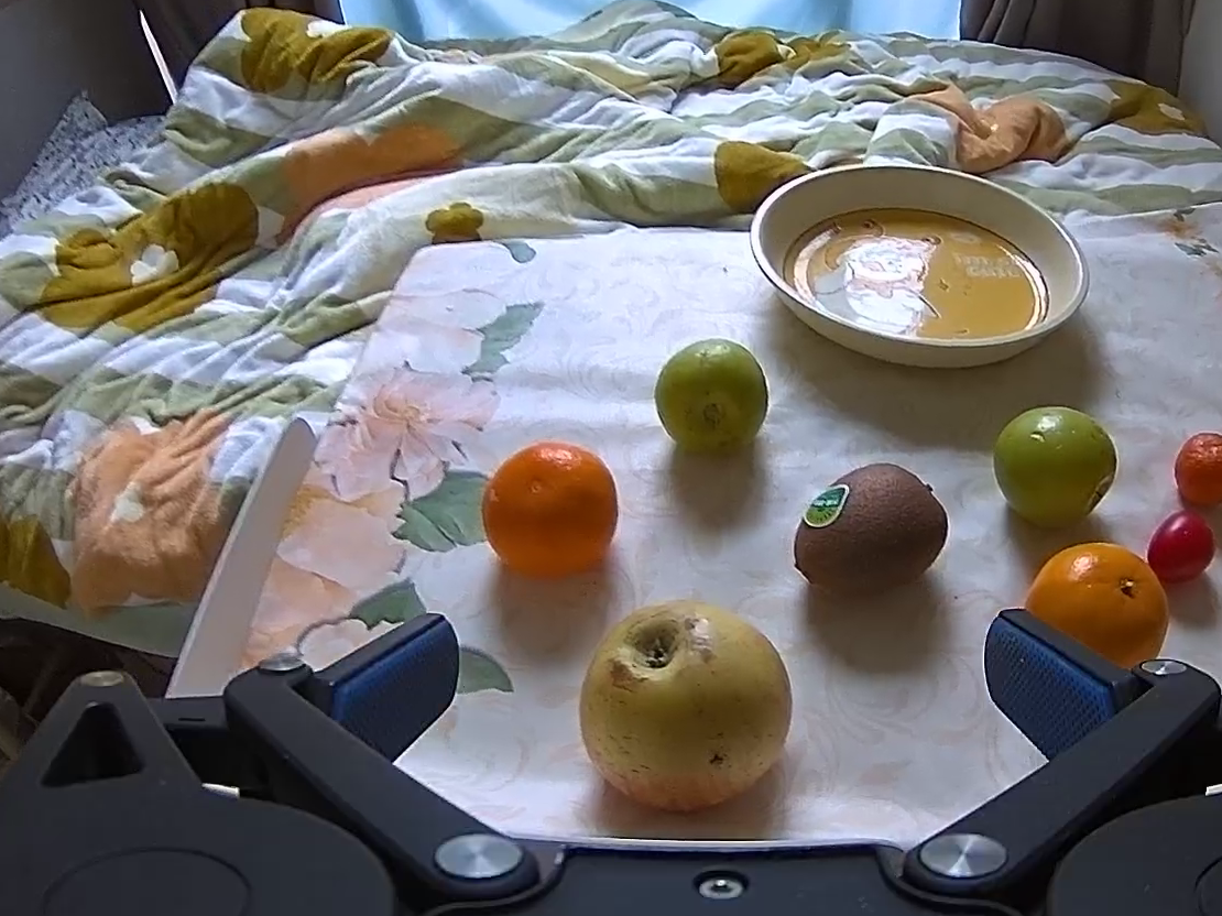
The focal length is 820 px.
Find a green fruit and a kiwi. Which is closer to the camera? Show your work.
Green fruit: pixel (712, 392), depth ≈ 35.7 cm
Kiwi: pixel (870, 525), depth ≈ 30.6 cm
Compare the depths: 30.6 < 35.7
Closer: kiwi
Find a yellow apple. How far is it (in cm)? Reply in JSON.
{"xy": [685, 704], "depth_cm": 23.4}
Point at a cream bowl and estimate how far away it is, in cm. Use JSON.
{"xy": [925, 279], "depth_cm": 47.1}
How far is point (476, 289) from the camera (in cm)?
48.6
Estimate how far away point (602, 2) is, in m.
1.481
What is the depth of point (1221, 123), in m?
1.191
